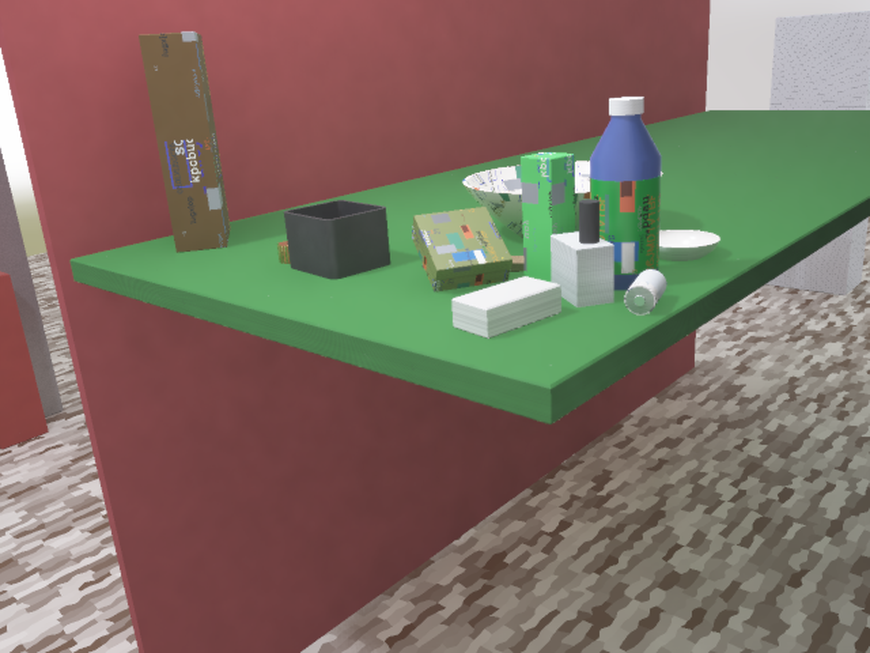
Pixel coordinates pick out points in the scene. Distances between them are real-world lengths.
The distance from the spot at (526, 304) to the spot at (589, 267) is 73 mm.
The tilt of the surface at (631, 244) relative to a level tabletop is 90 degrees.
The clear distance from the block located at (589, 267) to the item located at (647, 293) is 16 mm.
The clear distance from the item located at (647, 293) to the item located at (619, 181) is 20 mm.
